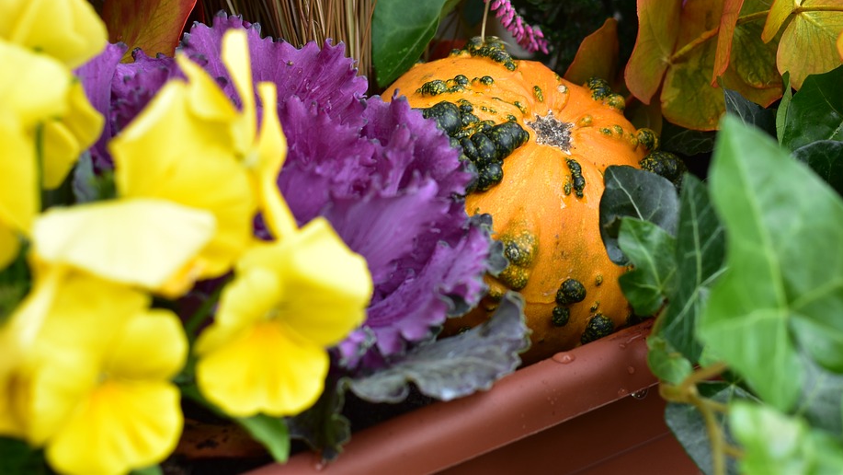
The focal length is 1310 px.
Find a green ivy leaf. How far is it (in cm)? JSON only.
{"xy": [795, 272], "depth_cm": 31.2}
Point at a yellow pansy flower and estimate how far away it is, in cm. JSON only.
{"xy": [282, 323], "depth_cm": 31.7}
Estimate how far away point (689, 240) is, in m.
0.381
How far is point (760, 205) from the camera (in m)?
0.309
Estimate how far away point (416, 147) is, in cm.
42.5
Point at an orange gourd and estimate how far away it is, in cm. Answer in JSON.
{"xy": [537, 181], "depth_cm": 46.0}
